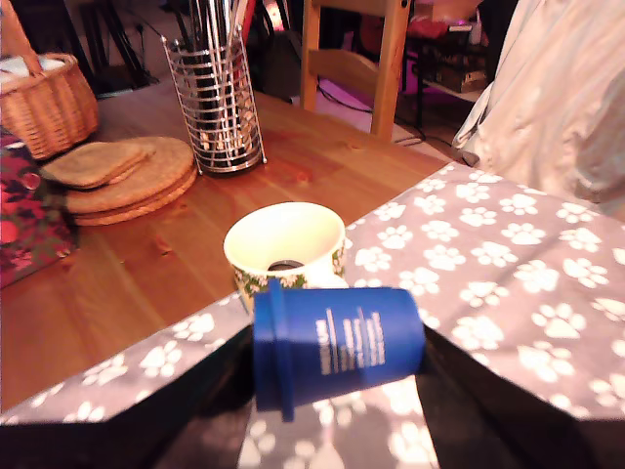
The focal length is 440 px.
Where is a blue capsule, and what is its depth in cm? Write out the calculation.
Pixel: (338, 347)
Endpoints: (254, 350), (424, 350)
Size in the image = 424 - 254 = 170 px
Physical size ≈ 4.2 cm
Depth = focal length · physical size / size in the image = 440 · 4.2 / 170 = 10.9 cm
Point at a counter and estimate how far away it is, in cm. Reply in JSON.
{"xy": [147, 283], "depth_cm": 40.2}
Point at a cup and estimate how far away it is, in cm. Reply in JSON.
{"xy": [282, 244], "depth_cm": 34.5}
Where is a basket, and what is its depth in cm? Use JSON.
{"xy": [45, 103], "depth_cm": 61.4}
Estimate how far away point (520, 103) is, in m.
0.588
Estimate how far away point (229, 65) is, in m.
0.497
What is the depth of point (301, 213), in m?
0.332
